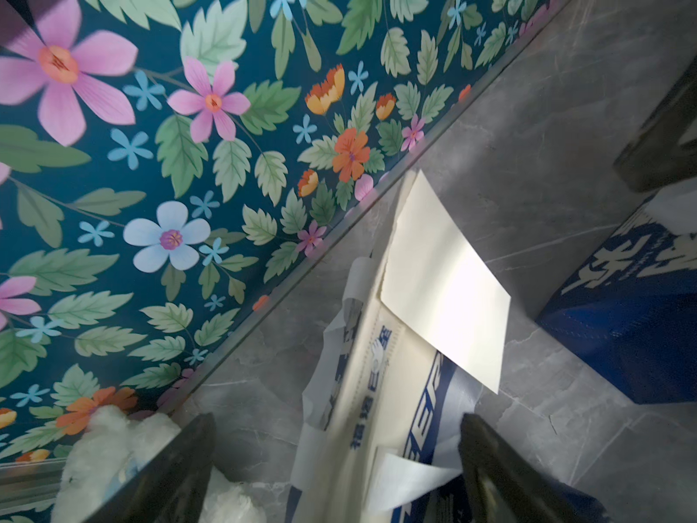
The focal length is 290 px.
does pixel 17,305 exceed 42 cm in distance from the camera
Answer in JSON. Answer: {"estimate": false}
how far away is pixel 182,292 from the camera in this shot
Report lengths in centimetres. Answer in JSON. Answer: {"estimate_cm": 37.5}
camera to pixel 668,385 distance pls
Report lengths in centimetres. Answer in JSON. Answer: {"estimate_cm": 24.4}
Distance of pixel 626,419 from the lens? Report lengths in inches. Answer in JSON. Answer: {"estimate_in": 11.5}
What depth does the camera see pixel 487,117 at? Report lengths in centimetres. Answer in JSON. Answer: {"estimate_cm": 50.7}
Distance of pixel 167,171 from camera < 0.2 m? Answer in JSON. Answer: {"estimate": false}
